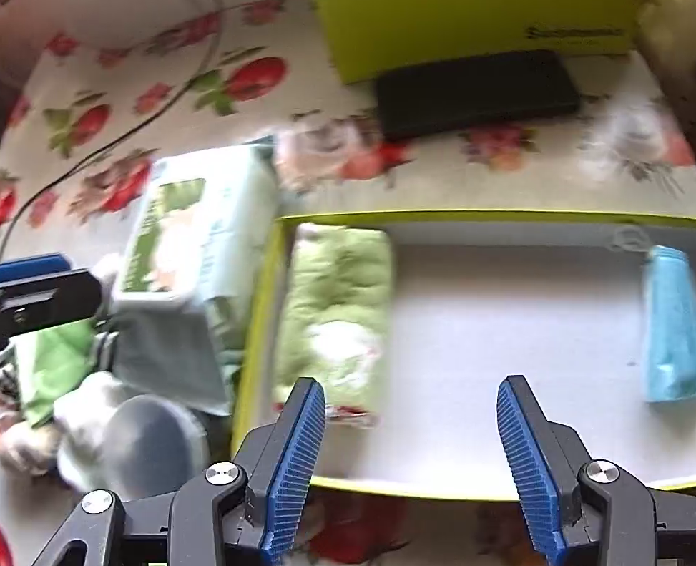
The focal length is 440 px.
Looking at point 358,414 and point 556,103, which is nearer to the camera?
point 358,414

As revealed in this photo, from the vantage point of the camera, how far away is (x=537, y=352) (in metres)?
0.230

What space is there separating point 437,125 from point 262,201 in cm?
14.2

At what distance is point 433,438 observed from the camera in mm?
229

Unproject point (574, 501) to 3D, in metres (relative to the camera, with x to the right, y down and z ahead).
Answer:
(0.040, 0.041, 0.066)

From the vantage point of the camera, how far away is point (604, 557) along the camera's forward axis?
0.165ft

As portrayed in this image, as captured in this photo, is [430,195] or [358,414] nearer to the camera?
[358,414]

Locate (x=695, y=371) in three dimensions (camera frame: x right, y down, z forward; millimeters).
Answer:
(176, 47, 171)

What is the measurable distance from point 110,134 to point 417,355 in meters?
0.434

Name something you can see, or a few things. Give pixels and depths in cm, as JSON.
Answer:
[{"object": "blue face mask", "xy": [677, 332], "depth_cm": 18.0}, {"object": "folded green towel", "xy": [337, 310], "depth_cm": 24.3}]

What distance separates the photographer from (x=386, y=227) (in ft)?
0.872

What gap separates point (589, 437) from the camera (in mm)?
203

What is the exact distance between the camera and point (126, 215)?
1.230 ft

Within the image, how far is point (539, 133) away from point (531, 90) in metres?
0.040

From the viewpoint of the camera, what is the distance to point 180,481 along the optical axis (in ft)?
0.657

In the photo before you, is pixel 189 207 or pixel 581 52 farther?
pixel 581 52

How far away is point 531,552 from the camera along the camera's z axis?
191 millimetres

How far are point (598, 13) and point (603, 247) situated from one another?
0.213m
